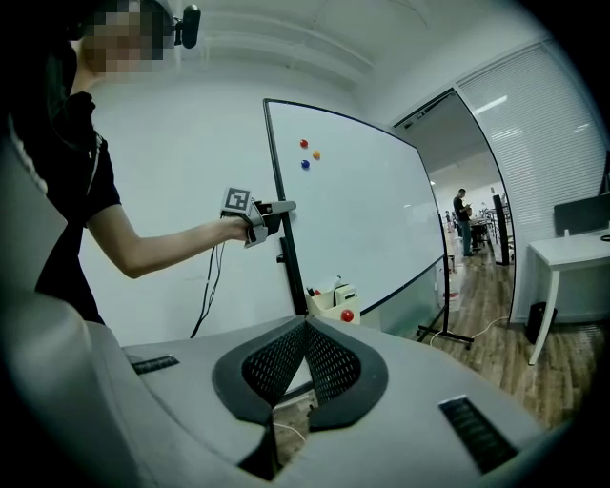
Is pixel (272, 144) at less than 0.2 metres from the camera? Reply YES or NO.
NO
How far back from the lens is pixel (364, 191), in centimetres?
53.1 centimetres
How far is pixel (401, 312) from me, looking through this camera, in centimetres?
111.1 centimetres
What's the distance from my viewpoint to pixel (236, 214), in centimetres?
32.1 centimetres
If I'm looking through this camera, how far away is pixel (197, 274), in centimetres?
66.1 centimetres
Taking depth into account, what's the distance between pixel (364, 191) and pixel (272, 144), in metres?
0.380 metres
